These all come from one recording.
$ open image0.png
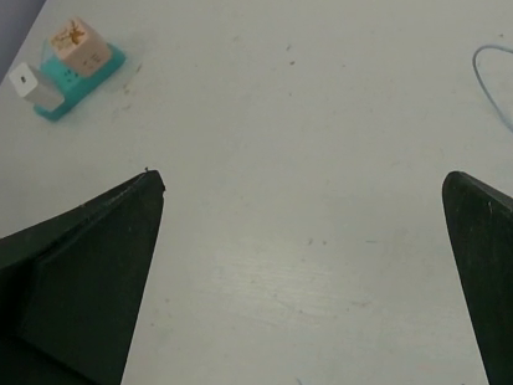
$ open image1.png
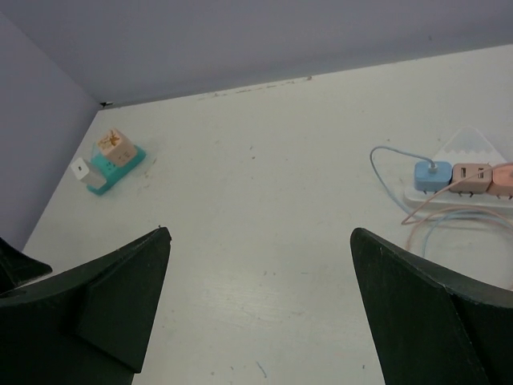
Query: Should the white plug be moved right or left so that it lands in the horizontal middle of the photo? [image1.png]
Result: right
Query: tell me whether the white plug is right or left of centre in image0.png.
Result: left
